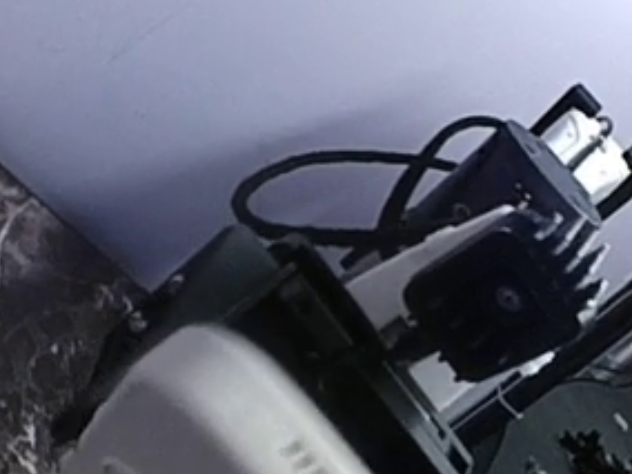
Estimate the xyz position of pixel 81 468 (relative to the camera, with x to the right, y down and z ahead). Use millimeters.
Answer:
(-55, 54, 167)

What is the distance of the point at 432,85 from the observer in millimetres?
712

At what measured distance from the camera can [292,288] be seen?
23.6 centimetres

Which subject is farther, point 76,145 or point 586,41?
point 76,145

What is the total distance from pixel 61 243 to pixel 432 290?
554 millimetres

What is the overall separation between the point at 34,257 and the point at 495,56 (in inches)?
18.11

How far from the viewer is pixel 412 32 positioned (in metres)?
0.696

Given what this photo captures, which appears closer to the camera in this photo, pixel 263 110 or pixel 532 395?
pixel 263 110

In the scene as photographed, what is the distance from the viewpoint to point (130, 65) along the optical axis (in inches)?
28.58

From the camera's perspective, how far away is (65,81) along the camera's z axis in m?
0.736

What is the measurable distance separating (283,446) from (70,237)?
2.070ft

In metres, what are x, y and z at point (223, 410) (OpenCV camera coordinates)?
(-0.015, 0.028, 0.121)

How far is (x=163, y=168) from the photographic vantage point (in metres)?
0.761

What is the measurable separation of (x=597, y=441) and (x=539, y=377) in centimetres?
391.3

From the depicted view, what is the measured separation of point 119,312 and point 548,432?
3.931 meters

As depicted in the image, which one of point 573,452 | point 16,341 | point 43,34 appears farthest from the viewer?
point 573,452

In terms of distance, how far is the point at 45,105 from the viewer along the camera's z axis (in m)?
0.747

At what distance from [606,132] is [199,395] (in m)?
0.474

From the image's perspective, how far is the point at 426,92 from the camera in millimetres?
715

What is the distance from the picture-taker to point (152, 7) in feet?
2.314

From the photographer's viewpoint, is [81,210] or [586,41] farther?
[81,210]

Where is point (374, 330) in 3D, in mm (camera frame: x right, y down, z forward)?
(19, 29, 238)

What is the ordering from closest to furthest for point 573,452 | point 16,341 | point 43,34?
1. point 16,341
2. point 43,34
3. point 573,452
